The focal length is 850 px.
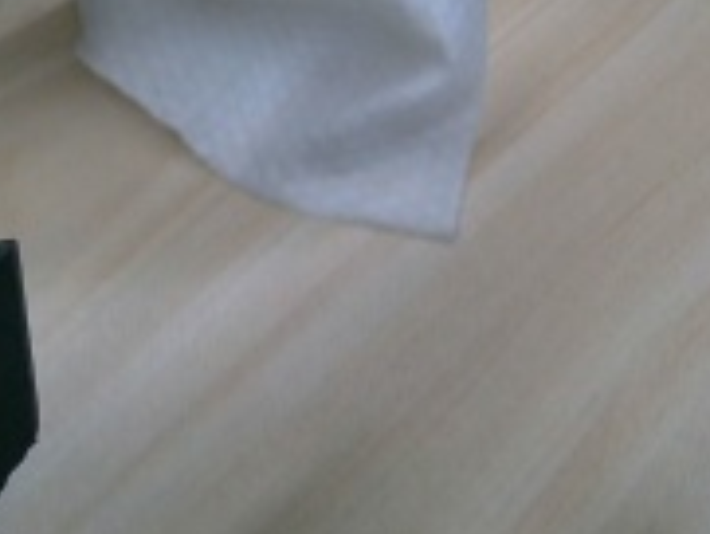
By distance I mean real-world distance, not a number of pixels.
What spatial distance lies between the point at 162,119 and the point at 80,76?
0.079ft

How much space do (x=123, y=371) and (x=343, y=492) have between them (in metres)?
0.040

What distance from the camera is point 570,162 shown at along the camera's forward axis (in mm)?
154

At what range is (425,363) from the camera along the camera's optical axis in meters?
0.138

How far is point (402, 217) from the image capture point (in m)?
0.149

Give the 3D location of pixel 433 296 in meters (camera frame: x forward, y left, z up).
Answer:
(0.143, -0.013, -0.005)

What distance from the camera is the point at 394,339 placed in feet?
0.457

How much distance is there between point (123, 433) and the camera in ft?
0.437

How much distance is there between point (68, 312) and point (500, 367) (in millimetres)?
71

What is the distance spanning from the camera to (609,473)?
13.0 cm

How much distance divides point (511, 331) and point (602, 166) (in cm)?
3.8

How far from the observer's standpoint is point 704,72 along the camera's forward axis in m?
0.164

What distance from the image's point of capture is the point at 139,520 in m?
0.127

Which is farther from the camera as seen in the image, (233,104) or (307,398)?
(233,104)

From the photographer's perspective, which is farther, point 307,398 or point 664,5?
point 664,5

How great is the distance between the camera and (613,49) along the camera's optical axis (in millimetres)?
166

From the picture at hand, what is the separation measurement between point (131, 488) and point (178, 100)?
68mm

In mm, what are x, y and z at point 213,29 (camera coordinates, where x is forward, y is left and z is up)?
(152, 26, 43)

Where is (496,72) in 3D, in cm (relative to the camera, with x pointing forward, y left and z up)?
(16.4, -2.8, 3.8)
